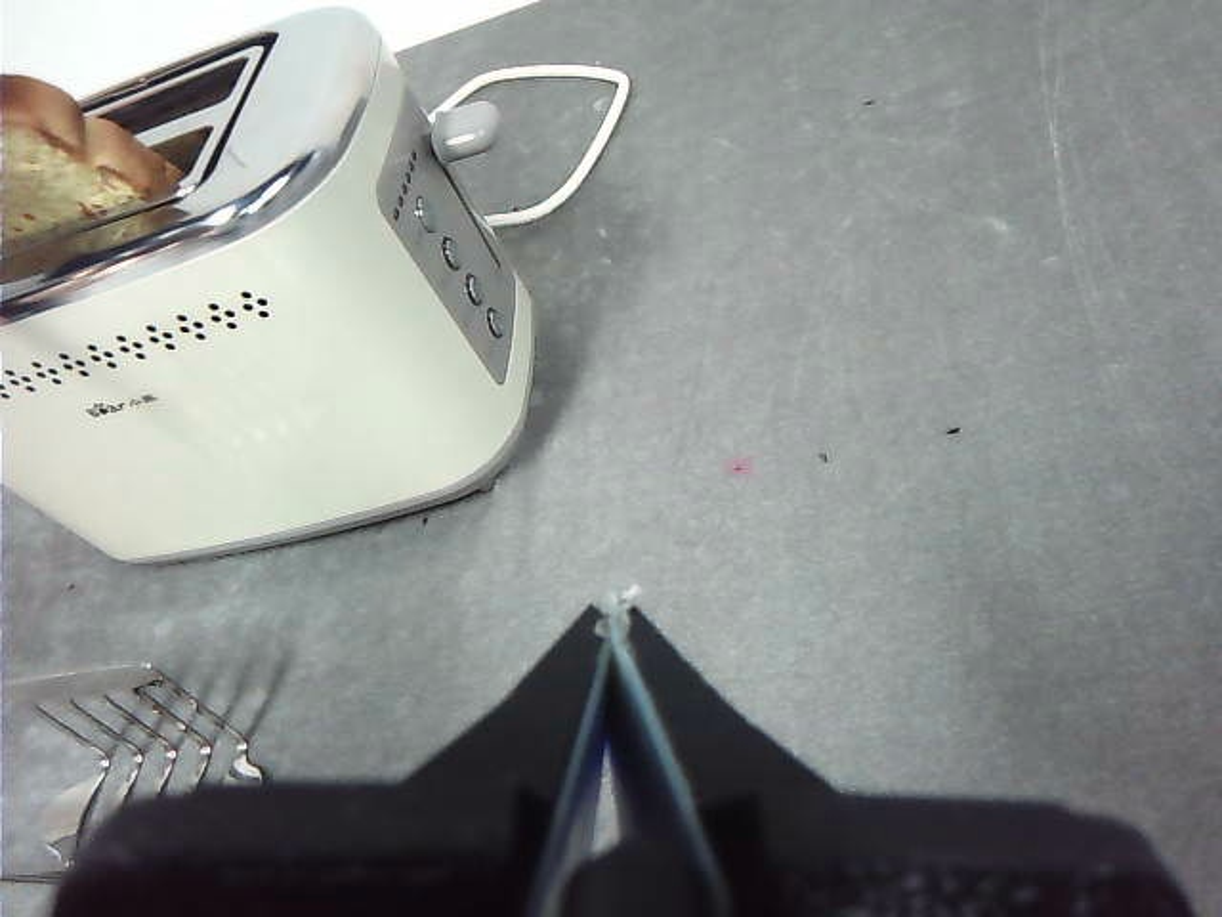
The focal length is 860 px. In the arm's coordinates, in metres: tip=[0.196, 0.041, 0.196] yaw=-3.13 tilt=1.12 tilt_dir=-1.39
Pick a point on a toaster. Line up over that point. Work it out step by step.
Toaster: at (270, 354)
Going straight down, the gripper lands: below the picture
Offset right in the picture ≈ -0.159 m
Offset up in the picture ≈ 0.172 m
Picture right, in the arm's axes = (cos(yaw), sin(yaw)) = (cos(-3.13), sin(-3.13)) = (-1.000, -0.012)
Picture up, in the arm's axes = (-sin(yaw), cos(yaw)) = (0.012, -1.000)
Move = offset right * picture right + offset up * picture up = -0.159 * (-1.000, -0.012) + 0.172 * (0.012, -1.000) = (0.161, -0.170) m
New position = tip + move = (0.196, 0.041) + (0.161, -0.170) = (0.357, -0.129) m
Distance to move = sqrt(0.161^2 + (-0.170)^2) = 0.234 m
Lined up to begin with (within 0.02 m)? 0.234 >= 0.02, so no
